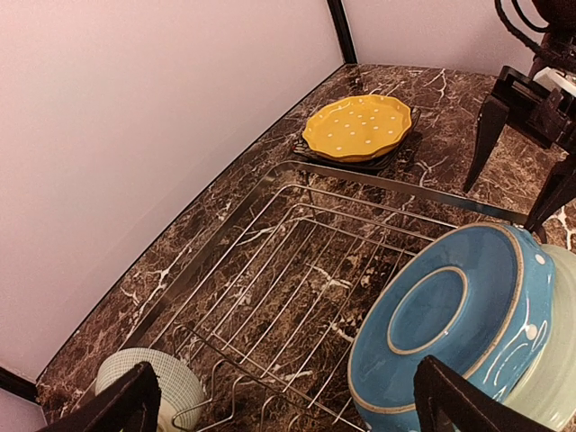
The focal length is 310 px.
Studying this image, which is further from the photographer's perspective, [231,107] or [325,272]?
[231,107]

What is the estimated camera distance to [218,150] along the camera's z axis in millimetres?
629

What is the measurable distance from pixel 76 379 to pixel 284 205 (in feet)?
1.502

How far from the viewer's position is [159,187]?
553mm

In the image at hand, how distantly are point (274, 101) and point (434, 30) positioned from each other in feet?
1.543

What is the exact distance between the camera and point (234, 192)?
1.842 ft

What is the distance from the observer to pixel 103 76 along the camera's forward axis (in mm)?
415

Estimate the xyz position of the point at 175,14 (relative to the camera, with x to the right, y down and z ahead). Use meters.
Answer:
(-0.195, -0.374, 0.464)

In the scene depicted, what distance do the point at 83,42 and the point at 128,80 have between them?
0.107m

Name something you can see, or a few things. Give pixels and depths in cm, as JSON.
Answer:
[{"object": "black square plate", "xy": [370, 165], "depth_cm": 47.0}, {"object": "yellow dotted plate", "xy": [358, 127], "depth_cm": 52.2}]

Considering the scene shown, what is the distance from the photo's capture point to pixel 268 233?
1.507 ft

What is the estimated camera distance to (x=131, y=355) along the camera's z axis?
0.787ft

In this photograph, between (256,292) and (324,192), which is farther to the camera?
(324,192)

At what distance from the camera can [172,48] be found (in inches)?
19.11

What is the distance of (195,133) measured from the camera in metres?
0.579

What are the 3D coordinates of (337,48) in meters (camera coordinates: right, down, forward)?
(0.172, -0.504, 0.819)

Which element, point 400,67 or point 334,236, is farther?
point 400,67

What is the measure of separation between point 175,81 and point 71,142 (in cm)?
21.9
